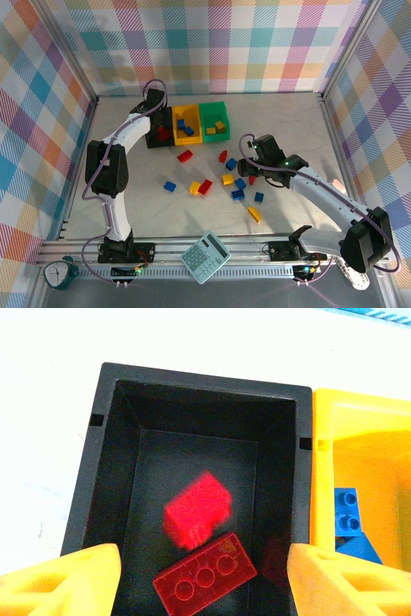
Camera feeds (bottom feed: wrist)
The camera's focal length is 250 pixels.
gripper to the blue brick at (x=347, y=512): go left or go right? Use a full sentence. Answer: Aligning the TCP with the blue brick at (x=347, y=512) requires a shift to the right.
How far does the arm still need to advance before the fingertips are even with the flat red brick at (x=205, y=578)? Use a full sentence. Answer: Moving straight along its axis, the tool tip reaches the level of the flat red brick at (x=205, y=578) after 4.4 centimetres.
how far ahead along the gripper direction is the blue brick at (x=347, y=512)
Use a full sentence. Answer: The blue brick at (x=347, y=512) lies ahead of the gripper tips, along the gripper axis, by 6.7 centimetres.
